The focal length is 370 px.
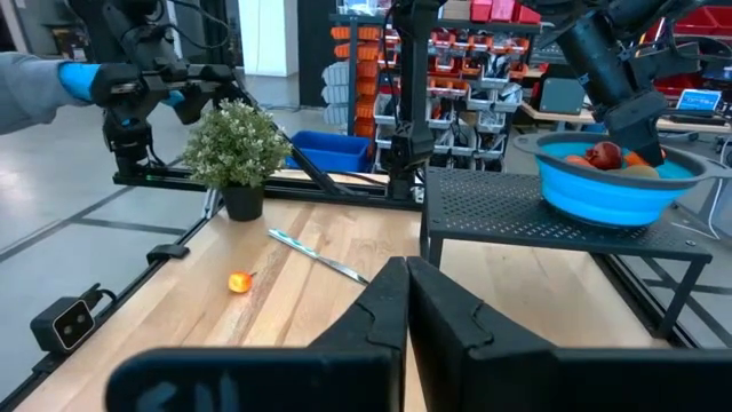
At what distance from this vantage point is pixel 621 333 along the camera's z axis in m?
0.487

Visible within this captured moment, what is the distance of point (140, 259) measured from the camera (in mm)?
1915

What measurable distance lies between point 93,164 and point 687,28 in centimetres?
594.7

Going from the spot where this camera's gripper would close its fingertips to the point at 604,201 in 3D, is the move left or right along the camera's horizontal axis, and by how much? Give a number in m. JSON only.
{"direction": "right", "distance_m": 0.267}

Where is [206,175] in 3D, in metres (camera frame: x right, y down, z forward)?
(-0.258, -0.053, 0.592)

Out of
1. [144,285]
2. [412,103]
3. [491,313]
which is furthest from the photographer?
[412,103]

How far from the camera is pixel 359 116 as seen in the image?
2.724 meters

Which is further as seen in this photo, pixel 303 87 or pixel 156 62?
pixel 303 87

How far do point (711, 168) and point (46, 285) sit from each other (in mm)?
2316

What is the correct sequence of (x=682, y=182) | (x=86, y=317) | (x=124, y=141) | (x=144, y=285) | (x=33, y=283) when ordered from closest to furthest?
(x=682, y=182) → (x=86, y=317) → (x=144, y=285) → (x=124, y=141) → (x=33, y=283)

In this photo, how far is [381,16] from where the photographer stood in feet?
7.897

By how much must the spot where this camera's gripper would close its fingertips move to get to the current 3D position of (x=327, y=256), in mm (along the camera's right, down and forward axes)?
(-76, 61, 505)

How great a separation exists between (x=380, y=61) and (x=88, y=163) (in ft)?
8.232

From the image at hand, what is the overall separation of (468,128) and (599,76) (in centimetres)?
190.8

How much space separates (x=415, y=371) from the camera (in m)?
0.422

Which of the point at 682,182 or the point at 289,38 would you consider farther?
the point at 289,38

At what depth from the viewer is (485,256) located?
0.635 m

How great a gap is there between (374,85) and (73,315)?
242.3 cm

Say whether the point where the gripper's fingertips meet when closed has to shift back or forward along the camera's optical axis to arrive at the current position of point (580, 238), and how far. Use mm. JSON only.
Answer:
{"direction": "forward", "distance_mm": 327}

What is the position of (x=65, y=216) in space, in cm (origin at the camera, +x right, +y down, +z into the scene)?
(-185.5, 5.1, 225.2)

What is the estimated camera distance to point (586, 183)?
42.6cm

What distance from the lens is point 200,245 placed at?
623 mm

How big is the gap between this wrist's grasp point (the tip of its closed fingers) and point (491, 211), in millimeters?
411

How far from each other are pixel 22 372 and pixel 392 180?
4.988ft

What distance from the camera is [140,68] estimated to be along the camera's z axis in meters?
0.521

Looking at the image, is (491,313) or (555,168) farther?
(555,168)

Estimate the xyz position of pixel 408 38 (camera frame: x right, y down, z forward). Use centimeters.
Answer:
(7.2, -29.5, 63.8)
